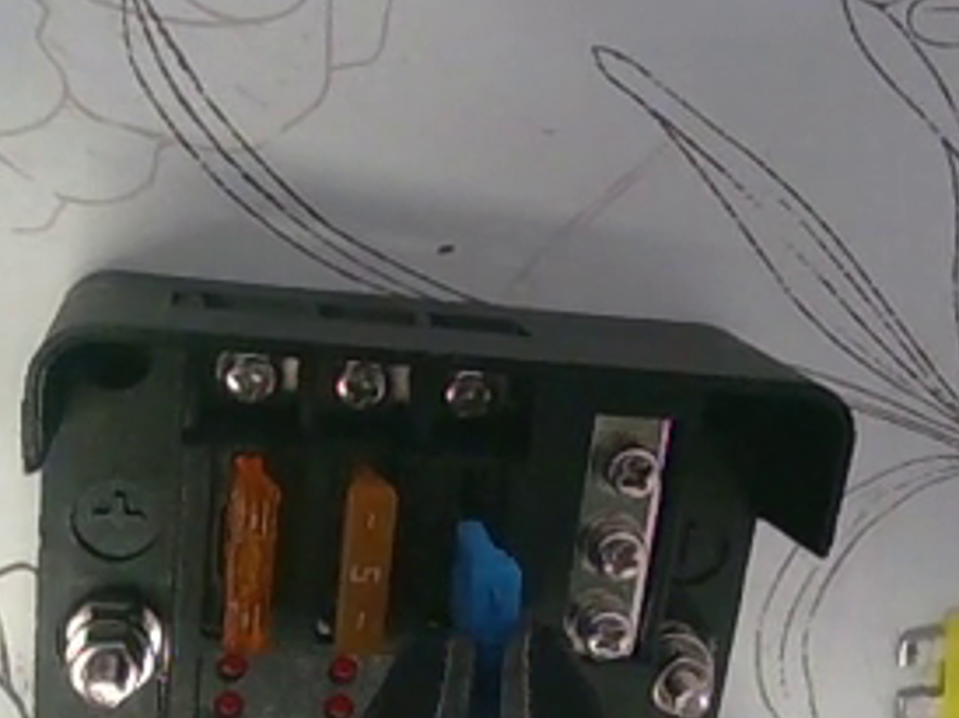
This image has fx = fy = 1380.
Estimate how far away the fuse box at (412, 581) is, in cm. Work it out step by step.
Real size ≈ 8.5 cm
Endpoints: (40, 581), (743, 581)
Apparent size = 743 - 40 = 703 px
Depth = focal length · real size / apparent size = 1380 · 8.5 / 703 = 16.7 cm
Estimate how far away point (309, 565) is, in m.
0.158
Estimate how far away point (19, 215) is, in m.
0.158
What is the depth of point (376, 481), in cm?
15.3
